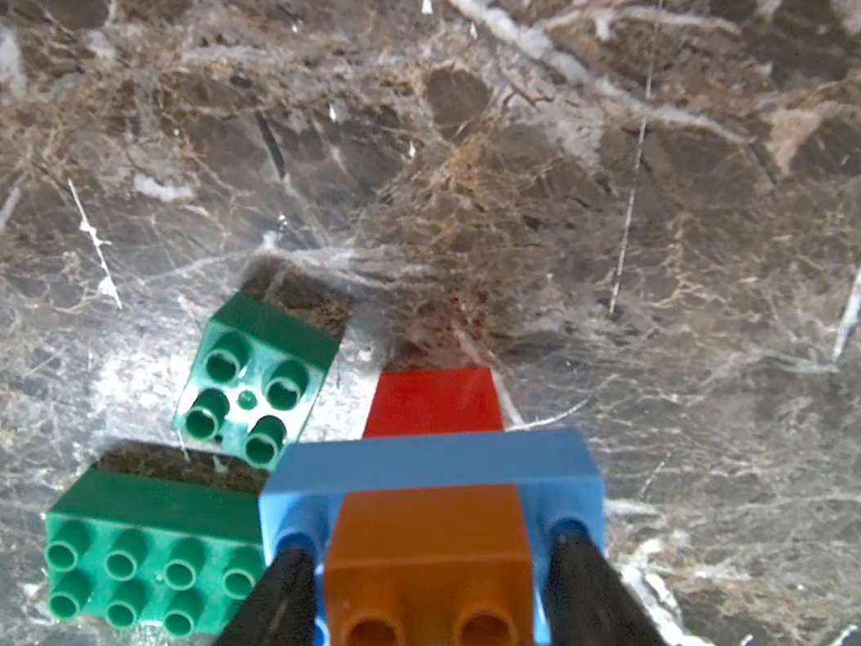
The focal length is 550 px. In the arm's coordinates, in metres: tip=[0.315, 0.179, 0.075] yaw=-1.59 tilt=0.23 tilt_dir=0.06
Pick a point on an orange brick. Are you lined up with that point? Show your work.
Orange brick: pixel (431, 559)
Where the gripper would land: (438, 569)
Gap right in the picture ≈ -0.001 m
Gap up in the picture ≈ 0.009 m
Picture right, in the arm's axes = (cos(yaw), sin(yaw)) = (cos(-1.59), sin(-1.59)) = (-0.019, -1.000)
Picture up, in the arm's axes = (-sin(yaw), cos(yaw)) = (1.000, -0.019)
Move = gap right · picture right + gap up · picture up = -0.001 · (-0.019, -1.000) + 0.009 · (1.000, -0.019) = (0.009, 0.001) m
Goal = tip + move = (0.315, 0.179) + (0.009, 0.001) = (0.324, 0.180) m
Length of the move = √(0.009² + 0.001²) = 0.009 m
Lined up (within 0.02 m)? 0.009 < 0.02, so yes
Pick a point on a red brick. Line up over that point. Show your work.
Red brick: pixel (433, 402)
Where the gripper would land: (438, 569)
Gap right in the picture ≈ -0.002 m
Gap up in the picture ≈ 0.004 m
Picture right, in the arm's axes = (cos(yaw), sin(yaw)) = (cos(-1.59), sin(-1.59)) = (-0.019, -1.000)
Picture up, in the arm's axes = (-sin(yaw), cos(yaw)) = (1.000, -0.019)
Move = gap right · picture right + gap up · picture up = -0.002 · (-0.019, -1.000) + 0.004 · (1.000, -0.019) = (0.004, 0.002) m
Goal = tip + move = (0.315, 0.179) + (0.004, 0.002) = (0.319, 0.181) m
Length of the move = √(0.004² + 0.002²) = 0.004 m
Already lined up (within 0.02 m)? 0.004 < 0.02, so yes
